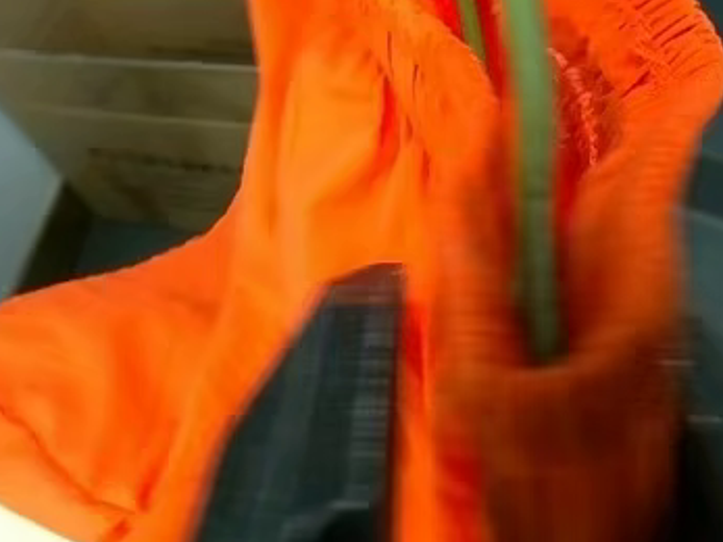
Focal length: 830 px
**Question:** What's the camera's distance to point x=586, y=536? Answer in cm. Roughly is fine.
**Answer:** Around 7 cm

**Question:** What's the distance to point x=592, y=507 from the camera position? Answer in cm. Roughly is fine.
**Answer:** Around 7 cm

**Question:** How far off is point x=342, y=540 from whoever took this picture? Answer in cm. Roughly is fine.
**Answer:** Around 6 cm

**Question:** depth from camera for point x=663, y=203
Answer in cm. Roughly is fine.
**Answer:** Around 7 cm

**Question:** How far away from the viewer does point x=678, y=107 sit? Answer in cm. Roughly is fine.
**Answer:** Around 8 cm

